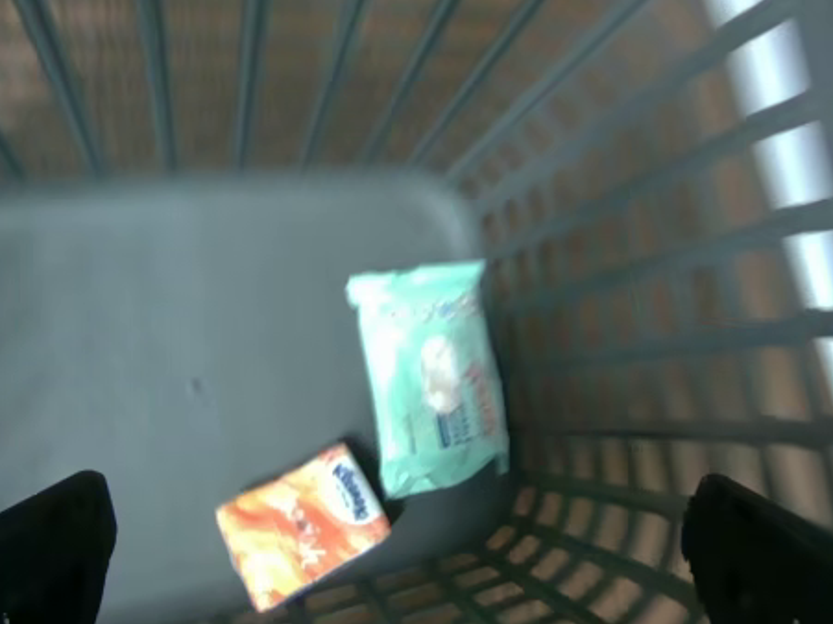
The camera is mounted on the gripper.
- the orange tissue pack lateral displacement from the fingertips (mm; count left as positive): 46
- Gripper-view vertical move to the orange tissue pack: down
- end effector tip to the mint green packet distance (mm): 246
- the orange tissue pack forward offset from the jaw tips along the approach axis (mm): 151
